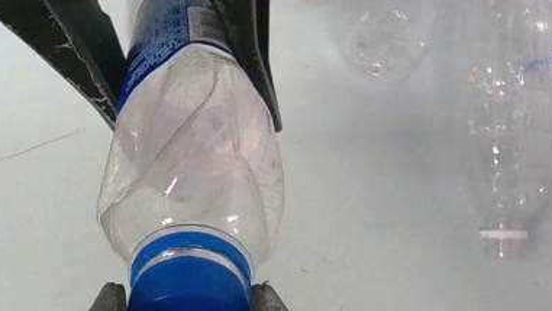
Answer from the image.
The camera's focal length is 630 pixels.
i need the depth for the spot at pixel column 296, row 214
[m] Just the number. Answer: 0.449
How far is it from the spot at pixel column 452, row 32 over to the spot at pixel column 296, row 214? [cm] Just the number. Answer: 19.5
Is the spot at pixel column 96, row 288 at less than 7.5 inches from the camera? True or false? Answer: false
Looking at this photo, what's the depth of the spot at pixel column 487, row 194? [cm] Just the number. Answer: 47.7
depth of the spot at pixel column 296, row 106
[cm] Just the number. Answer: 47.3
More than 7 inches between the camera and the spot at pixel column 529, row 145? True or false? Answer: true
